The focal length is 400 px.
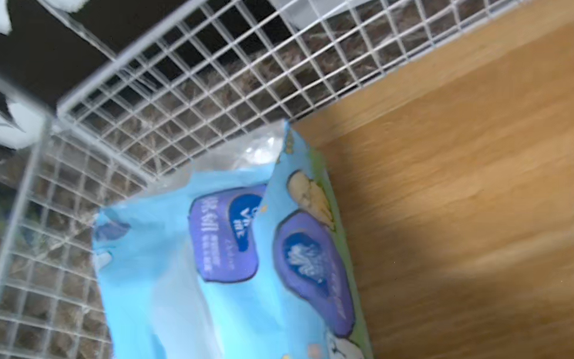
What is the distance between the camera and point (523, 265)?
0.120 m

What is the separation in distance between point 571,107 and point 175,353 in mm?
157

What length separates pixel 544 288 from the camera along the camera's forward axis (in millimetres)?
114

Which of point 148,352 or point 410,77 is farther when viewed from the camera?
point 410,77

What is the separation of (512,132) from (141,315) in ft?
0.485

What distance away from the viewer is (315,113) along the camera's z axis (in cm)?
21.1

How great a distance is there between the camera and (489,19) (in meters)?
0.177

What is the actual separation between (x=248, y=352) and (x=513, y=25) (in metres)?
0.162

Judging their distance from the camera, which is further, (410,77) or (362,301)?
(410,77)

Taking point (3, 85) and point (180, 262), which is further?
point (3, 85)

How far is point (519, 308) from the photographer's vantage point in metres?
0.115

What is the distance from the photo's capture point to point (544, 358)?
0.344 feet

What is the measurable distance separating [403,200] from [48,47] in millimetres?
344

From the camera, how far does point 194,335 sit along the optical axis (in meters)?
0.122

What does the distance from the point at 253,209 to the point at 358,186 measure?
0.057 metres

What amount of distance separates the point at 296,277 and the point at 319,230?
0.082 ft

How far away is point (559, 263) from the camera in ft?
0.377

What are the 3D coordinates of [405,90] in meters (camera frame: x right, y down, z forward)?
(0.055, -0.037, 0.184)

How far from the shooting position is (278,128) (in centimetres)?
16.1

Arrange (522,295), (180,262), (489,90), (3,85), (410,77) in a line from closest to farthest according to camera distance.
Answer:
1. (522,295)
2. (180,262)
3. (489,90)
4. (410,77)
5. (3,85)

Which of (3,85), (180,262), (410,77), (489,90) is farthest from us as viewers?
(3,85)

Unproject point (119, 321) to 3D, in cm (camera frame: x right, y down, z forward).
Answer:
(-5.8, 4.7, 13.8)

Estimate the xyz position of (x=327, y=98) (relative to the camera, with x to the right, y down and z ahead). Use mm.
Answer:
(22, -38, 212)
